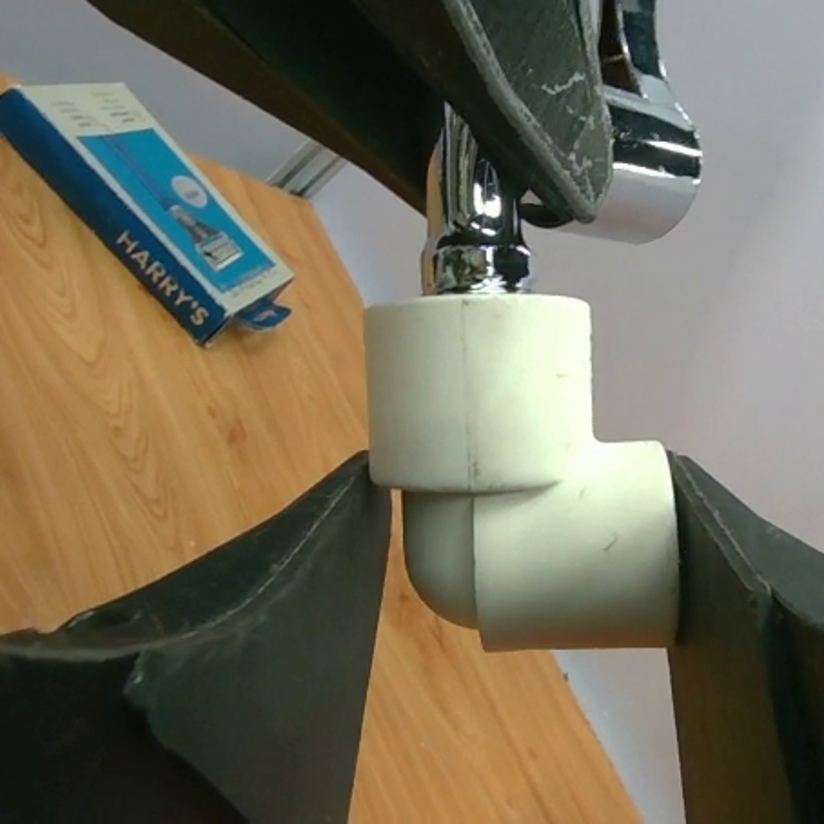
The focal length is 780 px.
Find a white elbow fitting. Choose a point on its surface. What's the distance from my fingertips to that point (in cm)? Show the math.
Where the fingertips would meet: at (487, 478), depth ~ 14.9 cm
White elbow fitting: at (539, 507), depth ~ 11.8 cm
Ahead = object depth - fingertip depth = 11.8 - 14.9 = -3.1 cm
Right of the fingertips ~ 0.9 cm
Down from the fingertips ~ 0.1 cm
Total distance = sqrt(ahead**2 + right**2 + down**2) = sqrt((-3.1)**2 + 0.9**2 + 0.1**2) = 3.2 cm
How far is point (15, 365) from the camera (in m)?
0.391
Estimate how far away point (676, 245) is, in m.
0.667
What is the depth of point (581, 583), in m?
0.117
